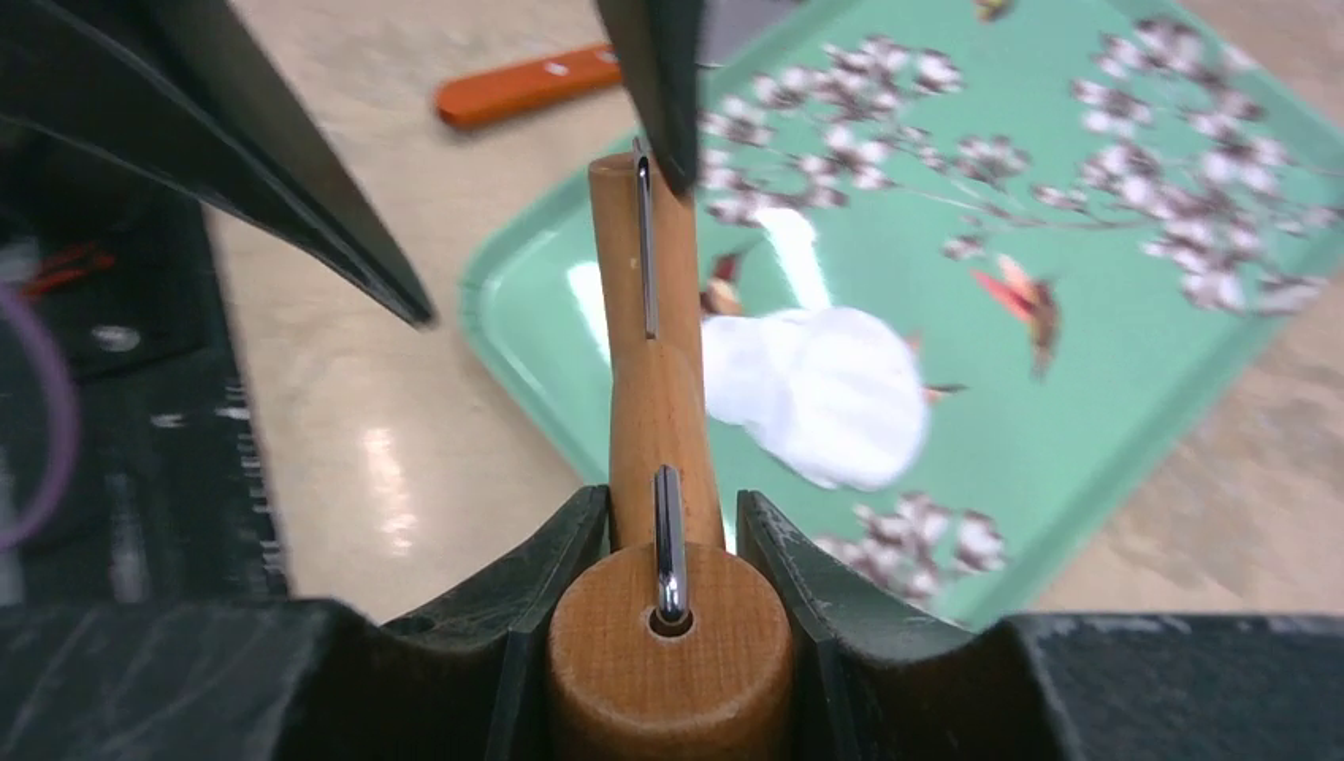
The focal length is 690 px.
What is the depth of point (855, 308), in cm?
37.2
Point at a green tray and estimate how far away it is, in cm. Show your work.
Pixel: (1056, 143)
Edge pixels: (745, 313), (1282, 313)
Size in the image = 1282 - 745 = 537 px
Physical size: about 30.0 cm
Depth = focal length * physical size / size in the image = 690 * 30.0 / 537 = 38.5 cm
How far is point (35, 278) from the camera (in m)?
0.351
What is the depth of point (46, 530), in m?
0.320
